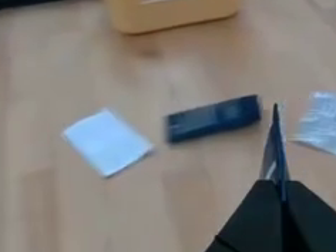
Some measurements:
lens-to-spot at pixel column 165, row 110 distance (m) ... 0.524
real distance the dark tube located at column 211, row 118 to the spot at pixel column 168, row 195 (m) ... 0.096
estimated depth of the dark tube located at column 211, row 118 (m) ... 0.478
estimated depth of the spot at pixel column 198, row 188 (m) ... 0.432
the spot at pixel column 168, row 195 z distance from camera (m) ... 0.430
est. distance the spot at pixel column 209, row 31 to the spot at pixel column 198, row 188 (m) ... 0.282
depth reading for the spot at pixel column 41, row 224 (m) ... 0.425
